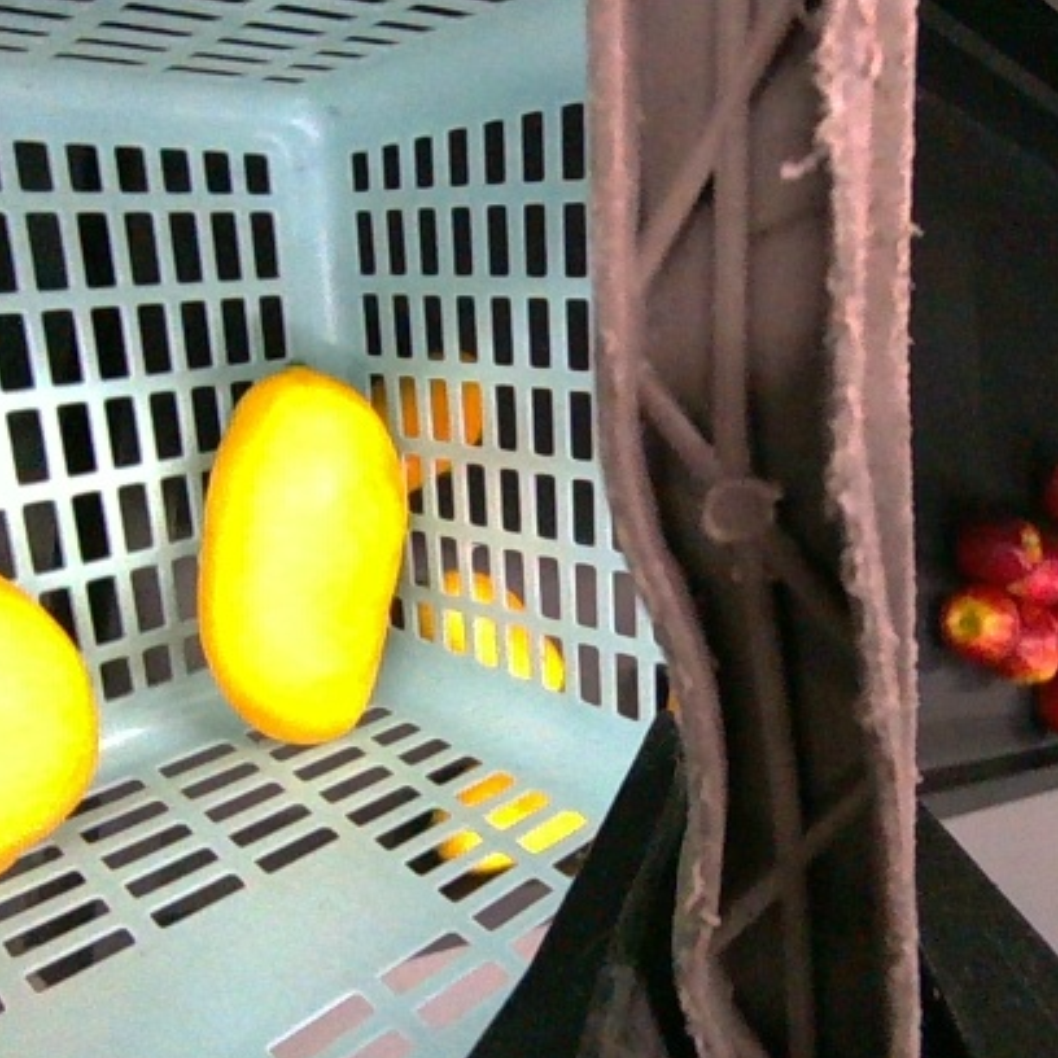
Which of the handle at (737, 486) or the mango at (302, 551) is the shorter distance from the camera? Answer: It's the handle.
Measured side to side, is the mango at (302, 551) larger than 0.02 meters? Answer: yep
